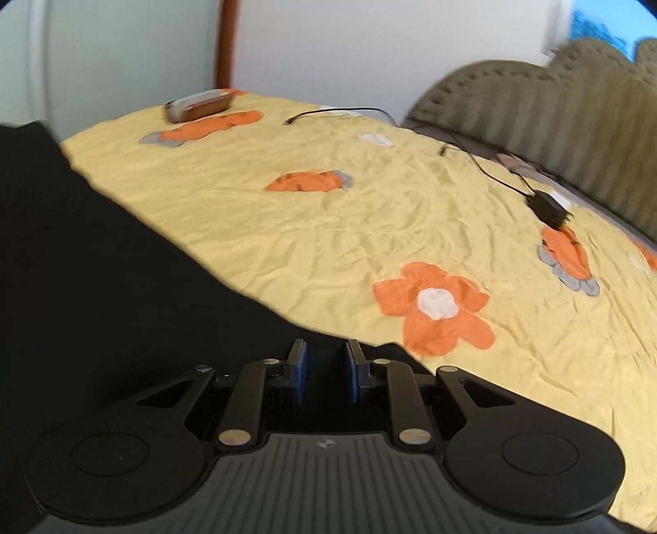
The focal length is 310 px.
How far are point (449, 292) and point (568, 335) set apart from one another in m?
0.132

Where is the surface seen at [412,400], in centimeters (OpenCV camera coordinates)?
(2.1, 3.1, 7.1)

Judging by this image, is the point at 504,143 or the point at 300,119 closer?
the point at 300,119

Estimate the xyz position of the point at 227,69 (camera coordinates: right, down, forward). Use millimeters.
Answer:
(-416, -847, 1001)

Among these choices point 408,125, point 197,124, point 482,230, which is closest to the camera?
point 482,230

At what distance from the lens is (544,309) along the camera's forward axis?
0.777 feet

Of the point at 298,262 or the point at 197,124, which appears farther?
the point at 197,124

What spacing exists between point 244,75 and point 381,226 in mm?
1142

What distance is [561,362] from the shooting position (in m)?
0.192

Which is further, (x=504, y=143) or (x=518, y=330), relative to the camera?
(x=504, y=143)

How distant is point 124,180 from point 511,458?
40.5 cm

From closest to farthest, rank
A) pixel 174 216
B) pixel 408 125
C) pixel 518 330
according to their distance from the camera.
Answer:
pixel 518 330
pixel 174 216
pixel 408 125

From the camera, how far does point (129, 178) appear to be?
11.89 inches

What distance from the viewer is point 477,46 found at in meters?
0.683

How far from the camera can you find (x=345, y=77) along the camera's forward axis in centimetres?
91.9

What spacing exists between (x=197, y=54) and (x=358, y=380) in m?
1.290

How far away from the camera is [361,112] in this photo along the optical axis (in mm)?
979

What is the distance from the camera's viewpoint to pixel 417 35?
739mm

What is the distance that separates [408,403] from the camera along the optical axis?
0.227ft

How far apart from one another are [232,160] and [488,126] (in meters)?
0.841

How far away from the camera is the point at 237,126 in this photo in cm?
47.1

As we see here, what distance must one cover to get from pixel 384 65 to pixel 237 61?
611 millimetres

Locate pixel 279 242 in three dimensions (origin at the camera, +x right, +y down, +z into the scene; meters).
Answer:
(-0.041, -0.028, 0.253)
